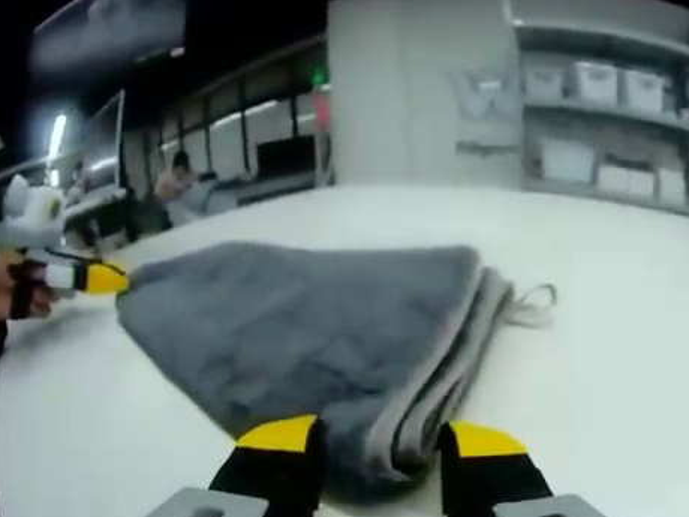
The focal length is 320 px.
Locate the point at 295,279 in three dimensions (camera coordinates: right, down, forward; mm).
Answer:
(-35, 15, 228)

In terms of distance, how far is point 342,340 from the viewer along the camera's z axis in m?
0.156

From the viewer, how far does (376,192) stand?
0.963 meters

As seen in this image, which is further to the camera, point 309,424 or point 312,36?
point 312,36

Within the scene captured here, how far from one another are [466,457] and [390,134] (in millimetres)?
2776

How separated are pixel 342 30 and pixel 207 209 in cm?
205.1

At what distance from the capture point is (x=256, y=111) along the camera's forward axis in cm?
397.8

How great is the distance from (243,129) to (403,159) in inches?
107.15

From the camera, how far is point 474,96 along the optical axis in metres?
2.148

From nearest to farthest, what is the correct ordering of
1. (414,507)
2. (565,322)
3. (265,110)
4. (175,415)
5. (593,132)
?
1. (414,507)
2. (175,415)
3. (565,322)
4. (593,132)
5. (265,110)

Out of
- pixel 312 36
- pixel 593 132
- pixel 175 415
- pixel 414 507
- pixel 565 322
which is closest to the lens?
pixel 414 507

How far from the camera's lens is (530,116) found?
1.962 m

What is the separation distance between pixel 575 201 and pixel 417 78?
6.934 feet

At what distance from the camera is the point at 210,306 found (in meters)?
0.215

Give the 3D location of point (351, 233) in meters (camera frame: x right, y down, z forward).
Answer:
(0.010, -0.039, 0.485)

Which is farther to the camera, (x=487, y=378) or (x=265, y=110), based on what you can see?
(x=265, y=110)

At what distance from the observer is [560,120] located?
72.61 inches

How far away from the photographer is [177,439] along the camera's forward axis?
12.4 cm

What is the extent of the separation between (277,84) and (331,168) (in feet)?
5.622

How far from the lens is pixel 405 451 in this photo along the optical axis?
3.70 inches

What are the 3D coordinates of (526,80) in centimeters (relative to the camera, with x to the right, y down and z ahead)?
(114.2, -118.7, 157.8)

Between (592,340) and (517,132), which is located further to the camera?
(517,132)

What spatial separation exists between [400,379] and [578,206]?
76.3 centimetres
